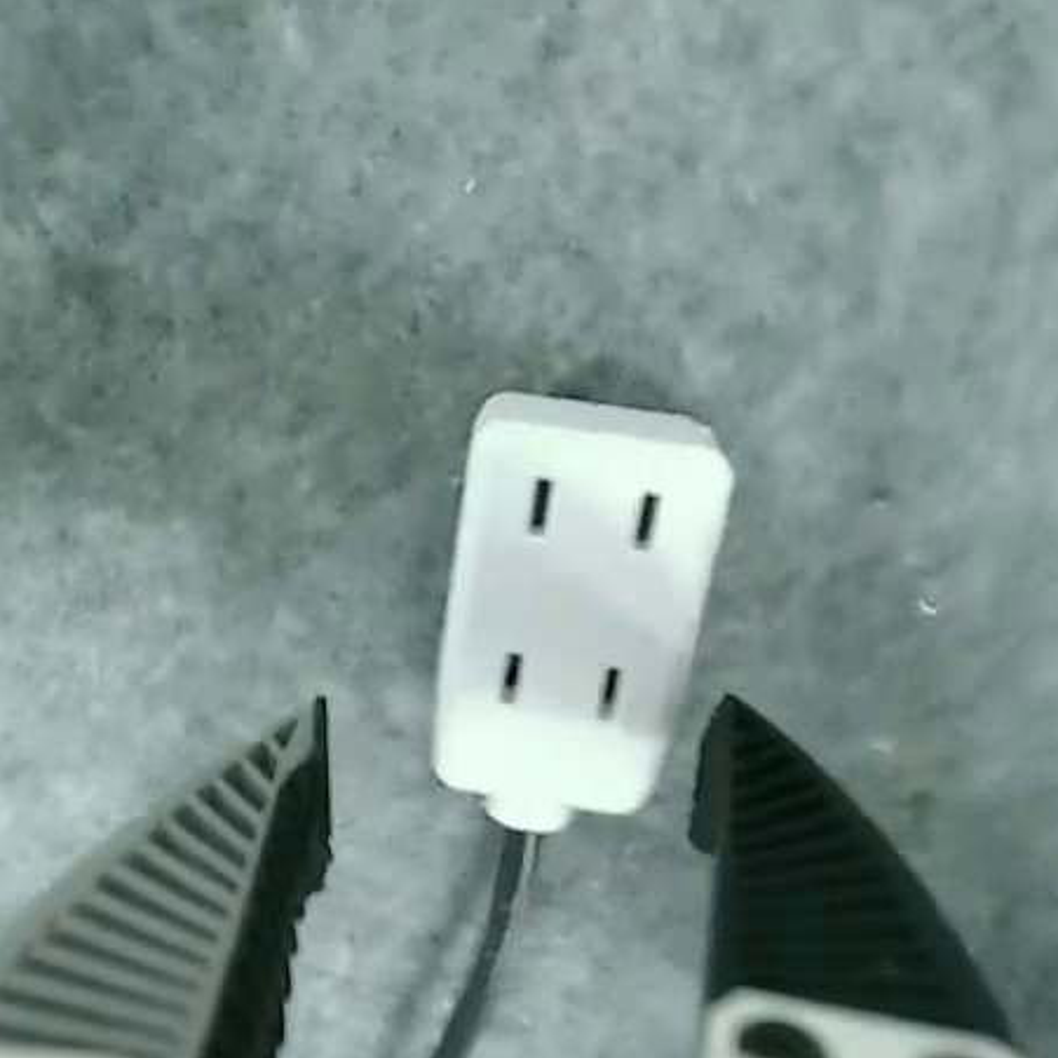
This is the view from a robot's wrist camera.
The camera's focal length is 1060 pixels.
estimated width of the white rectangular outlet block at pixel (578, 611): 0.029 meters
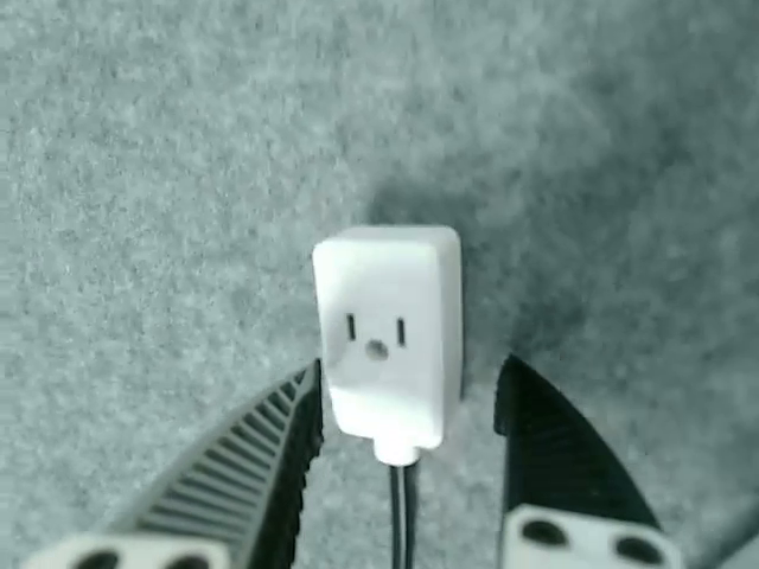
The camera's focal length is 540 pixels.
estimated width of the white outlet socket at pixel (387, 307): 0.039 meters
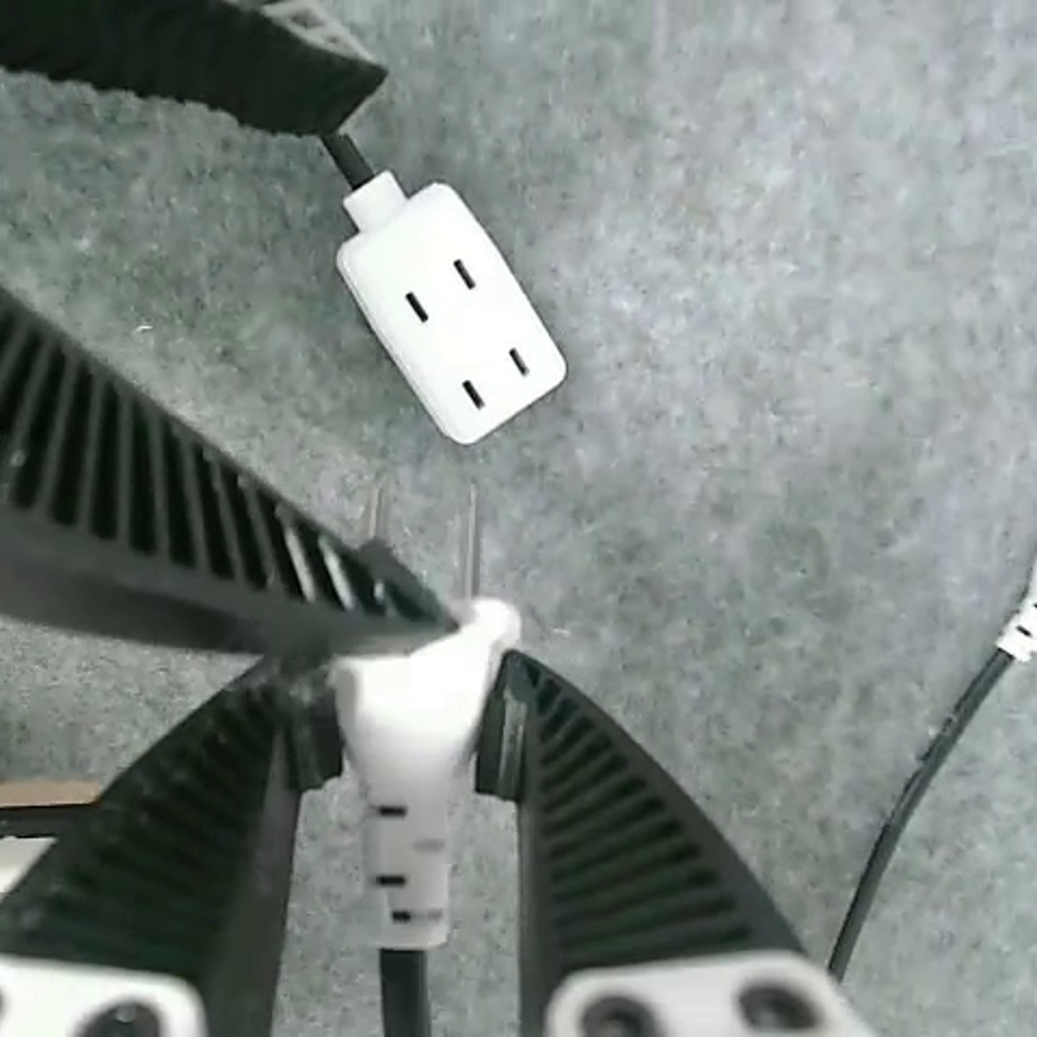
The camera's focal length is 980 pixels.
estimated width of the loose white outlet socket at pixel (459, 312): 0.032 meters
